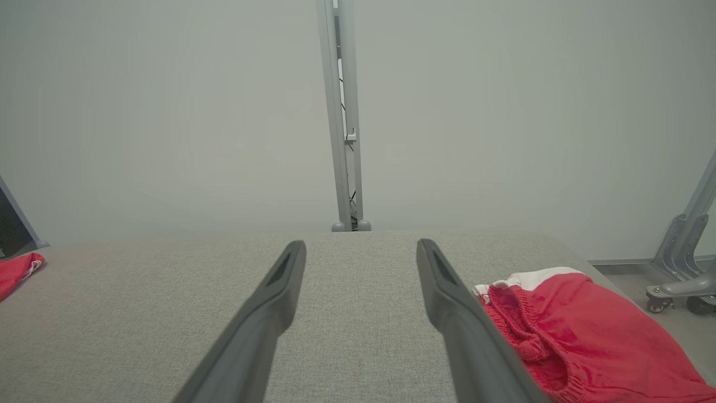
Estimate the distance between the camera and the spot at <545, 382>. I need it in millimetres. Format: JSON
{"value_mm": 215}

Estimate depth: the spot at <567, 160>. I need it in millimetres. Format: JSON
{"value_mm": 712}

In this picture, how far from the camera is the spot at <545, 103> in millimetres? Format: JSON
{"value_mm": 652}

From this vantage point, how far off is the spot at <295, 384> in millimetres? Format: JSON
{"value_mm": 243}

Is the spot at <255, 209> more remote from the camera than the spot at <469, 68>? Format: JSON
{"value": true}

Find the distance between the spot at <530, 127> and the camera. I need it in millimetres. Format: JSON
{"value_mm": 680}

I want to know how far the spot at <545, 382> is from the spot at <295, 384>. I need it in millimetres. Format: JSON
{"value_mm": 208}

